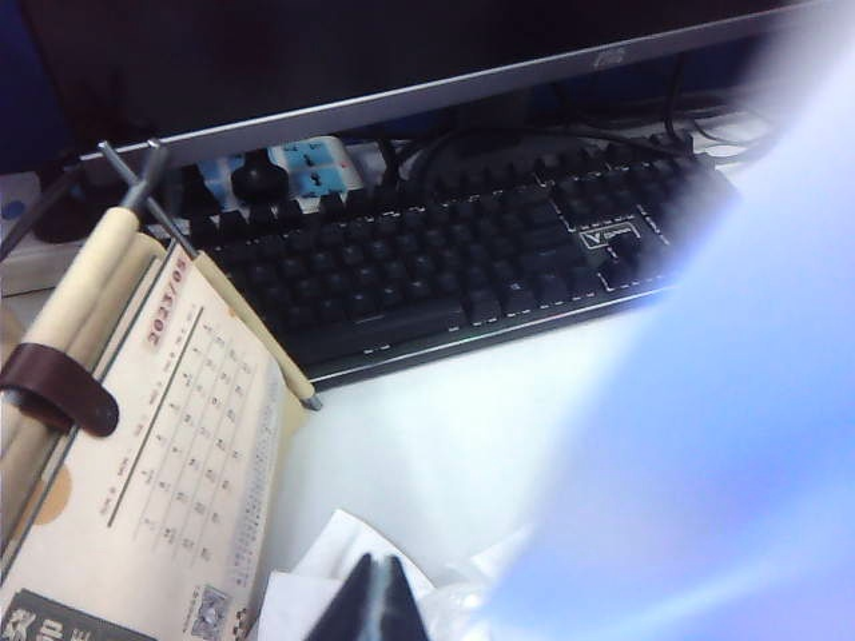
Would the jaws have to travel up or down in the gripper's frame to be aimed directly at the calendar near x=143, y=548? down
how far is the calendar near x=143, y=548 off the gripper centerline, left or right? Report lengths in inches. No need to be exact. left by 4 in
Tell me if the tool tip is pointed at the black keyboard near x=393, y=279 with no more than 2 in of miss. no
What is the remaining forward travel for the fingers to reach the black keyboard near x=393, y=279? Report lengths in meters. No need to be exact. about 0.28 m
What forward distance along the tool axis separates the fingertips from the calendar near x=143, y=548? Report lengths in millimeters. about 84 mm
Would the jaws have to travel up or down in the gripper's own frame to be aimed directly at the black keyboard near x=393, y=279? down
